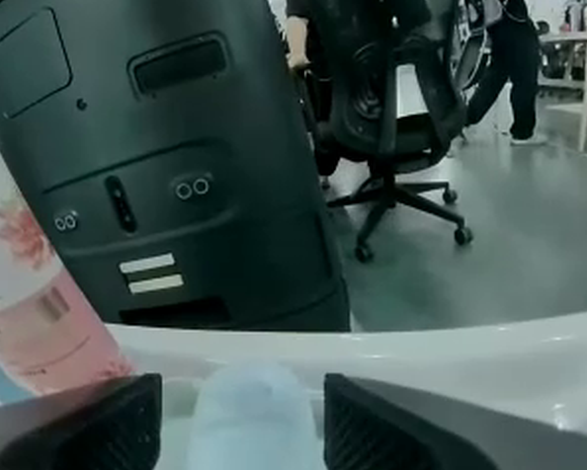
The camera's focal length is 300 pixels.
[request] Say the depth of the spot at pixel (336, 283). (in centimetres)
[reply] 54.4 centimetres
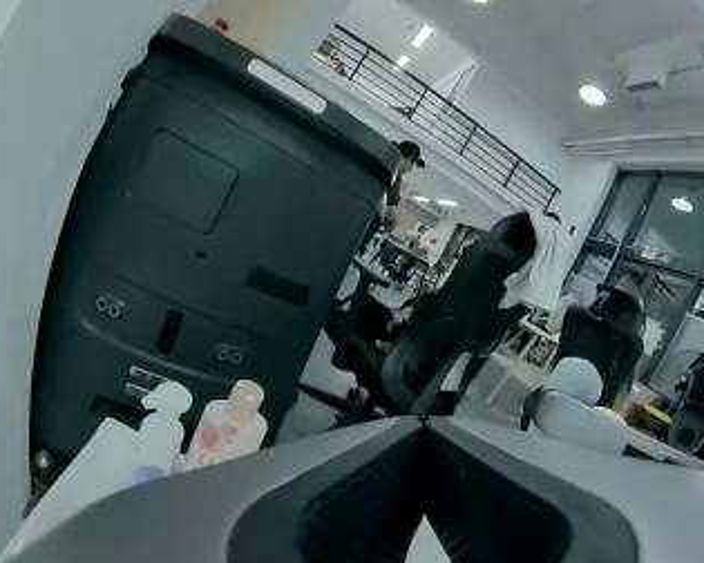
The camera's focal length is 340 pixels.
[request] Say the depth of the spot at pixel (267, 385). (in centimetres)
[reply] 68.9 centimetres
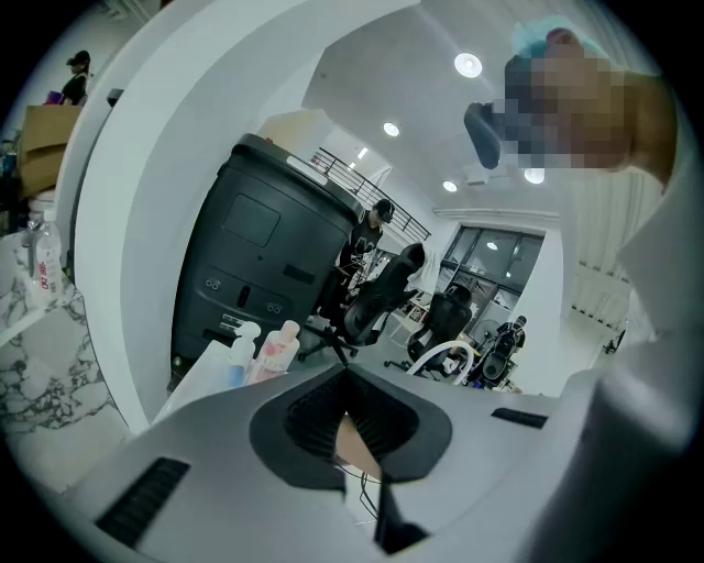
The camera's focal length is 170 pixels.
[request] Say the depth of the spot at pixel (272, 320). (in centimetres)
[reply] 58.5 centimetres
